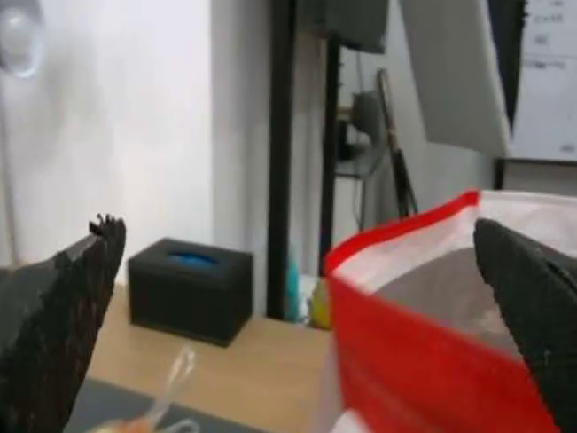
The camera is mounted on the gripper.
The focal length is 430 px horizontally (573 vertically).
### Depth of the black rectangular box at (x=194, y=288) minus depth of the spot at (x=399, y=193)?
-2.03 m

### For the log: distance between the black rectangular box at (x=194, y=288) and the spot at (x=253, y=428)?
0.23 m

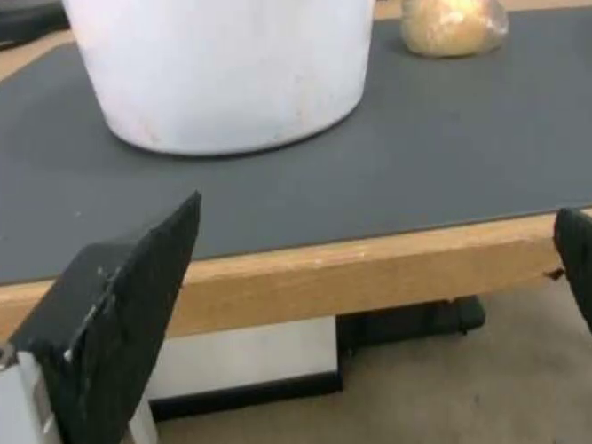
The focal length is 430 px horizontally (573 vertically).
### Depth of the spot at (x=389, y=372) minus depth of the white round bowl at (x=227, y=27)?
0.94 m

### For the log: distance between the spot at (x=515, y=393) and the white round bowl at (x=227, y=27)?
1.13 m

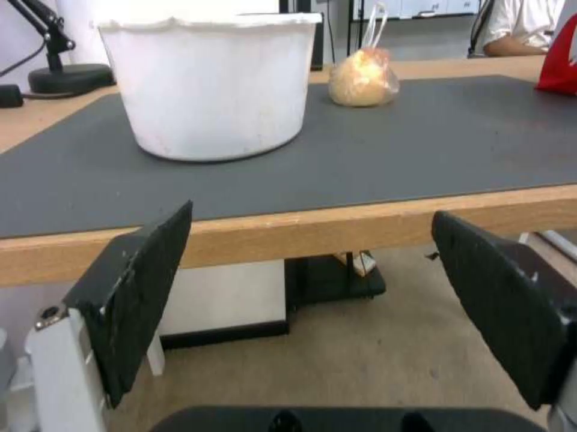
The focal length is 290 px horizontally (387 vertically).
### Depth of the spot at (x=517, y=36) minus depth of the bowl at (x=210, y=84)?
1.47 m

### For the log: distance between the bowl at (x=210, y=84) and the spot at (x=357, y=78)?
0.24 m

